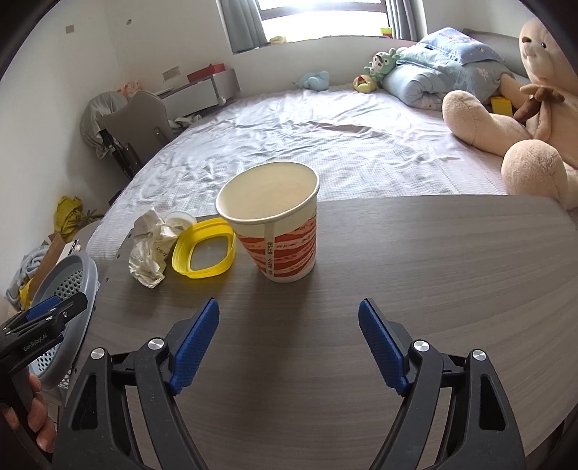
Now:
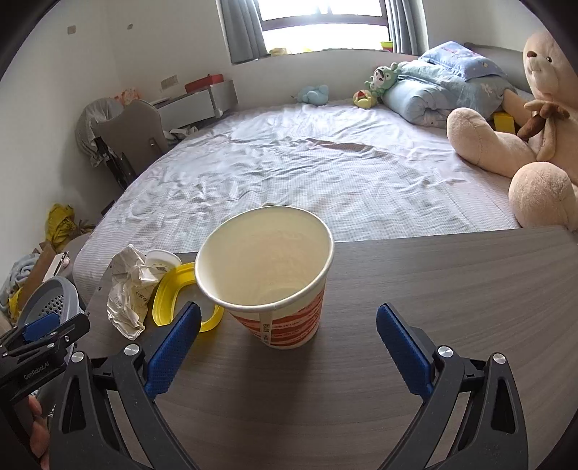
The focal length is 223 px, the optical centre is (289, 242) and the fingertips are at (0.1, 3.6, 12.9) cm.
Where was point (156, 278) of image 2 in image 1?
[175, 234]
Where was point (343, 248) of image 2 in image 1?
[336, 204]
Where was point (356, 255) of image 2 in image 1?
[348, 210]
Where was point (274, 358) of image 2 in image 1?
[278, 290]
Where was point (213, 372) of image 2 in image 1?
[224, 306]
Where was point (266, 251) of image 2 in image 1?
[270, 196]
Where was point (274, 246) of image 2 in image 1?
[276, 192]
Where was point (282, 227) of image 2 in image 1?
[282, 178]
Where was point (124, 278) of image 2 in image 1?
[146, 238]
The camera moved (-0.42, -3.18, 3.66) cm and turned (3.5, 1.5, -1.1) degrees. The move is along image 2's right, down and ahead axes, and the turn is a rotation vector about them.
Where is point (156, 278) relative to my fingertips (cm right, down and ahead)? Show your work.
Same point in image 1: (175, 234)
Lens distortion: too large to triangulate
Estimated depth ≈ 18.4 cm
Right of the camera ≈ -12.7 cm
Down from the camera ≈ 3.4 cm
From the fingertips = (right, down, depth) − fingertips = (-12.7, 3.4, 18.4) − (0.1, 3.6, 12.9) = (-12.8, -0.2, 5.5) cm
Is that point where the fingertips would close? no
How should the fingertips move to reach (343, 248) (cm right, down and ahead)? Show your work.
Same point in image 1: (336, 204)
Lens distortion: small
Corrected for the turn = (336, 204) rotated by (-3.5, -1.5, 1.1) degrees = (330, 219)
Parallax in y = 219 − 248 = -29 px
Pixels from centre = 219 − 242 = -23 px
Depth = (focal length × move down − pixels from centre × move ahead) ÷ parallax = (223 × (-3.18) − (-23) × 3.66) ÷ (-29) = (-709.14 − (-84.18)) ÷ (-29) = -624.96 ÷ (-29) = 21.6 cm
Right of the camera ≈ 5.4 cm
Down from the camera ≈ 0.6 cm
From the fingertips = (right, down, depth) − fingertips = (5.4, 0.6, 21.6) − (0.1, 3.6, 12.9) = (5.3, -3.0, 8.7) cm
Is that point where the fingertips would close? no
